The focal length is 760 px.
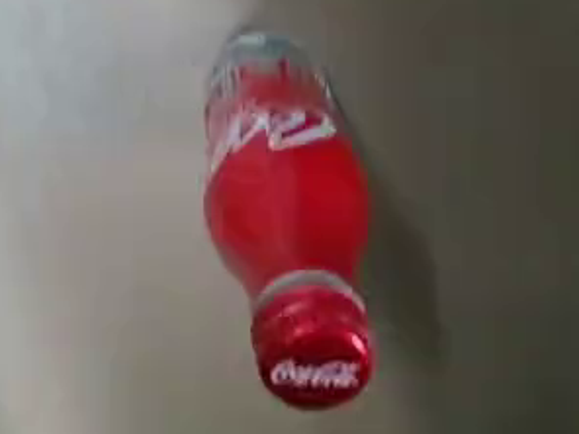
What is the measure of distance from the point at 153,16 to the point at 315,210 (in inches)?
5.64

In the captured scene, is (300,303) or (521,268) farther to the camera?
(521,268)

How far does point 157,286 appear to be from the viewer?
379mm

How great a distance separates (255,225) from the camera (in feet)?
0.702

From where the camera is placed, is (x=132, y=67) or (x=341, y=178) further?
(x=132, y=67)

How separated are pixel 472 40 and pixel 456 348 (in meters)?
0.168

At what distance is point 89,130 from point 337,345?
0.201m

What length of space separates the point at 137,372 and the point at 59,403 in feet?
0.167

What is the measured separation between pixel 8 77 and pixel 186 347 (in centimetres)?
16.5

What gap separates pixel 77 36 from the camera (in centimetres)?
31.5

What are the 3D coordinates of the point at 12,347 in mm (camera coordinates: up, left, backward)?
(-69, 147, -391)

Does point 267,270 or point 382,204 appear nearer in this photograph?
point 267,270

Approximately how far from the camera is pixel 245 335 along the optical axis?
39.8 cm

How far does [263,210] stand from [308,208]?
1.3 centimetres

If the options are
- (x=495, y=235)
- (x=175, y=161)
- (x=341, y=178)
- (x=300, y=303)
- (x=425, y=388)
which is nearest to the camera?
(x=300, y=303)

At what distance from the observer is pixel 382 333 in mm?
405

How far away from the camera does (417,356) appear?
0.414 meters

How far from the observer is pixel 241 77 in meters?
0.288

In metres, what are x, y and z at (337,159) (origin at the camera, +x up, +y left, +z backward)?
(0.017, -0.014, -0.232)

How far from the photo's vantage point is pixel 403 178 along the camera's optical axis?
0.360 m

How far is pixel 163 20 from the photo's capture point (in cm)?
31.5

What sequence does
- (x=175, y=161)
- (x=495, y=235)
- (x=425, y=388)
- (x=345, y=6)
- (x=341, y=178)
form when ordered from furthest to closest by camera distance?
1. (x=425, y=388)
2. (x=495, y=235)
3. (x=175, y=161)
4. (x=345, y=6)
5. (x=341, y=178)

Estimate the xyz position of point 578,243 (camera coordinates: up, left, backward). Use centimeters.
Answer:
(-1.4, -14.2, -38.5)
